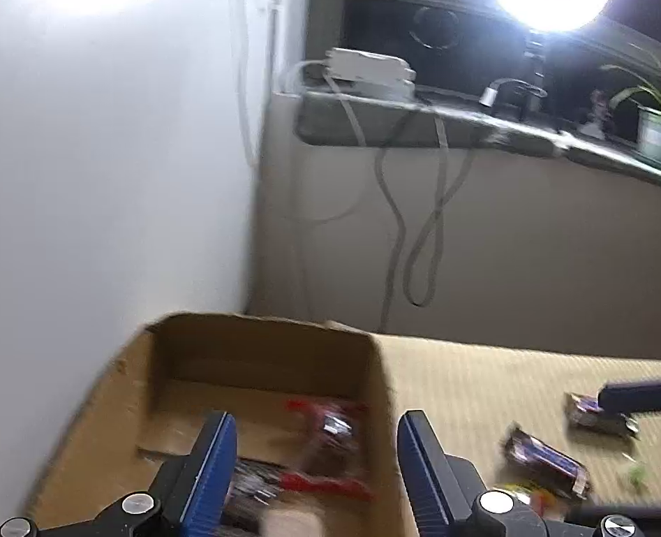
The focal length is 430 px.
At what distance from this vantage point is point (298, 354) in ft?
1.01

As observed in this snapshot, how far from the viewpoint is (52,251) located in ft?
0.61

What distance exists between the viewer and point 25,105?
0.483 feet

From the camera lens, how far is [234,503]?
7.15 inches

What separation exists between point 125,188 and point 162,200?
6.2 centimetres

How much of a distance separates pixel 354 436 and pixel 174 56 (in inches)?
12.18

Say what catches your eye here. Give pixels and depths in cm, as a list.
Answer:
- white panel (12, 161): 14.6 cm
- windowsill (465, 126): 60.9 cm
- open cardboard box (382, 406): 25.0 cm

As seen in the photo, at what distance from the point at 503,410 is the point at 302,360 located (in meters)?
0.17

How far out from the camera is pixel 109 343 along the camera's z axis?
0.832ft

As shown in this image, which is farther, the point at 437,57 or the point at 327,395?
the point at 437,57

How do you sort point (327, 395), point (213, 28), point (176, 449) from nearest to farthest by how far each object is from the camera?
point (176, 449), point (327, 395), point (213, 28)

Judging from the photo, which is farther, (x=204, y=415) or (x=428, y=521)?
(x=204, y=415)

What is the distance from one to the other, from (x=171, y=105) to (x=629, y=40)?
155.1cm

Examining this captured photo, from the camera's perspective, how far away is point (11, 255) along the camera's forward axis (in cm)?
15.4

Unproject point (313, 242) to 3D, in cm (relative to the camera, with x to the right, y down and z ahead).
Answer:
(-2.8, -4.3, 71.6)

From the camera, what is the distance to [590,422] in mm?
299

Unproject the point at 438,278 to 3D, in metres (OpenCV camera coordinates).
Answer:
(0.183, 0.015, 0.712)

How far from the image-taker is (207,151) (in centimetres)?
41.5
